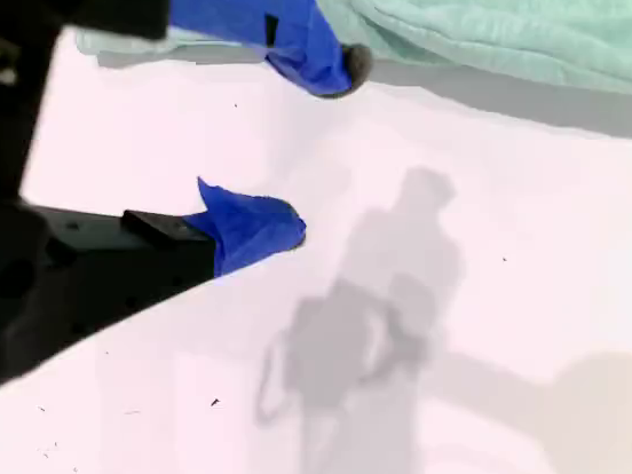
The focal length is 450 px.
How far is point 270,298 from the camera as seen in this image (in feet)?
0.580

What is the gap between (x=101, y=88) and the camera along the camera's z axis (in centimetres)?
25.5

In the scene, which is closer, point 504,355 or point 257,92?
point 504,355

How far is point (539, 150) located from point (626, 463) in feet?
0.276

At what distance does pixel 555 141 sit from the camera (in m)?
0.123

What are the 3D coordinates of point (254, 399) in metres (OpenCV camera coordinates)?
(-0.025, 0.065, 0.179)

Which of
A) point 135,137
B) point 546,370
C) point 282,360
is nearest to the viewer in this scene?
point 546,370

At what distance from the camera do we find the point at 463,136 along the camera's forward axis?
13.7cm

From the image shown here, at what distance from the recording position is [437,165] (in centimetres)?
14.0

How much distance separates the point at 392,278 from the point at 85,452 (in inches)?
8.46

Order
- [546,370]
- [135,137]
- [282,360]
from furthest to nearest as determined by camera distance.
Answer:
1. [135,137]
2. [282,360]
3. [546,370]

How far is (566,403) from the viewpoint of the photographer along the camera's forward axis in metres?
0.119

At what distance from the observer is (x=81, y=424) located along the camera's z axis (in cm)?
25.2

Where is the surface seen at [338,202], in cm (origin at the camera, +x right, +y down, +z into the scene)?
(0.8, -1.2, 16.2)

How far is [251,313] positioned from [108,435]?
12.8cm

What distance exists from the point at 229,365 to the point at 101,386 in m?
0.103

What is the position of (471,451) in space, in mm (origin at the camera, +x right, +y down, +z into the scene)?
(46, 64, 131)

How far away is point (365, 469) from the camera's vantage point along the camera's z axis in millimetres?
149

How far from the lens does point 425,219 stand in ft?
0.464

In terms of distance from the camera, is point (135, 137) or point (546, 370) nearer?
point (546, 370)

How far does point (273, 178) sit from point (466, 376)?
102mm

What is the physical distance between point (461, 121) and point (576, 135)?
0.032 m

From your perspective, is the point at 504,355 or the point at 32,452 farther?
the point at 32,452
